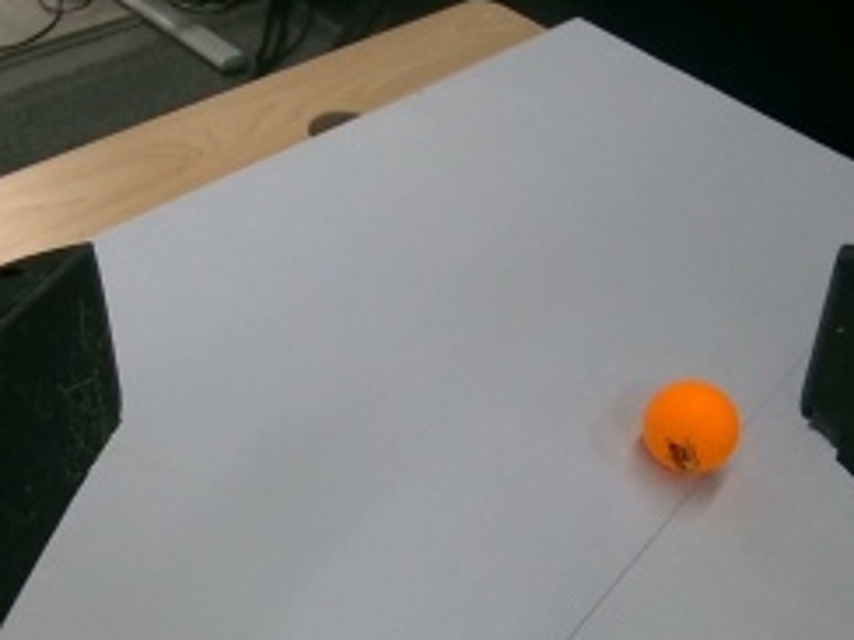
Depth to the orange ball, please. 316 millimeters
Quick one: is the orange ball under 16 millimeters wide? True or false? false
